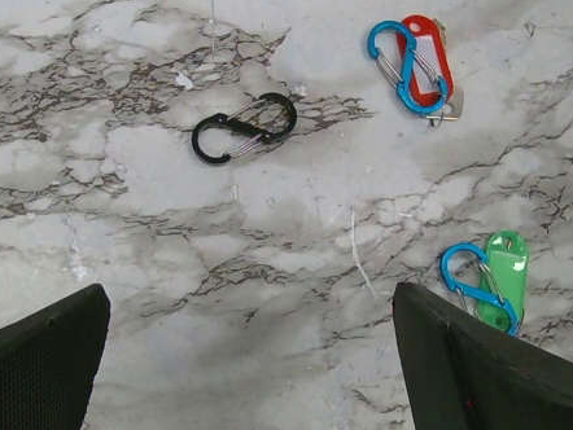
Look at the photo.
Along the direction of approach, how far does the red-tagged key near (424, 30) lie ahead of the tips?
=> 16.0 centimetres
Along the direction of approach, how far does the blue clip near (402, 82) lie ahead of the tips?
=> 13.3 centimetres
Along the direction of approach, how far does the black clip near (221, 121) lie ahead of the tips?
=> 10.6 centimetres
